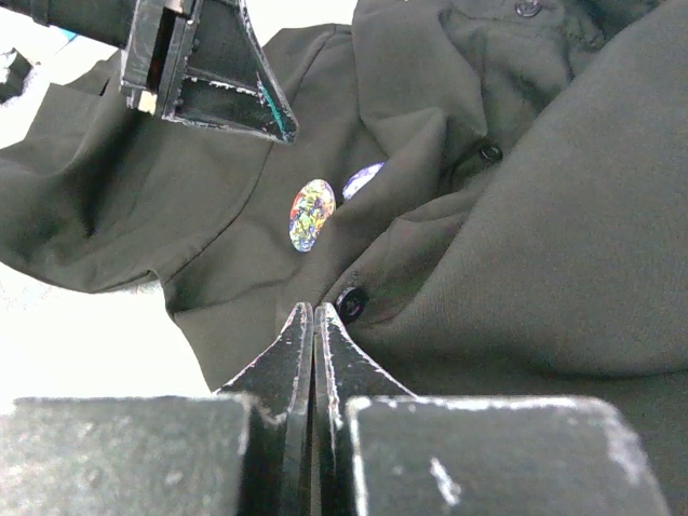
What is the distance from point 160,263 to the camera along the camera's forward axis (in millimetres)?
303

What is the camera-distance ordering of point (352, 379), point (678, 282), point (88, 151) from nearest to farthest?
point (352, 379) < point (678, 282) < point (88, 151)

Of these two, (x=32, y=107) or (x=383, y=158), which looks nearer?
(x=383, y=158)

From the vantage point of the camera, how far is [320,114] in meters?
0.328

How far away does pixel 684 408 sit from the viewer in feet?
0.649

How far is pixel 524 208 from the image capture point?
0.596ft

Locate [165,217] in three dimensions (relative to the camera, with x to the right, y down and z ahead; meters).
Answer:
(-0.127, -0.029, 0.325)

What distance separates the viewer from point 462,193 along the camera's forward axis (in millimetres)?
238

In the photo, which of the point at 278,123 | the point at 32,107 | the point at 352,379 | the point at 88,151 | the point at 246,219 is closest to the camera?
the point at 352,379

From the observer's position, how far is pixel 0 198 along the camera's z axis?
308 mm

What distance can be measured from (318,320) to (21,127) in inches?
18.19

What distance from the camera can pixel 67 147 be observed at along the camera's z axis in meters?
0.361

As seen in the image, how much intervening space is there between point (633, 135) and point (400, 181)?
0.103 m

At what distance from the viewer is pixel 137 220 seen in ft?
1.077

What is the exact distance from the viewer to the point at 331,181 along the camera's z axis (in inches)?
11.72

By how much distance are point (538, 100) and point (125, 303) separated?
27.7 centimetres

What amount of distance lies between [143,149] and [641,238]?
1.076 feet

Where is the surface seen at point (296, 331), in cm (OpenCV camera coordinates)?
(-1.2, 1.8, 11.5)

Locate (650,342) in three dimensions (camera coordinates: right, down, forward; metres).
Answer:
(0.112, 0.031, 0.175)

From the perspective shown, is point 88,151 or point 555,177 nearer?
point 555,177

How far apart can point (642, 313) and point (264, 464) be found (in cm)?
17.9

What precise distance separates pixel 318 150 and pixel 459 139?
101 mm

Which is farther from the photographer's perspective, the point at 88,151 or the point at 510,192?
the point at 88,151
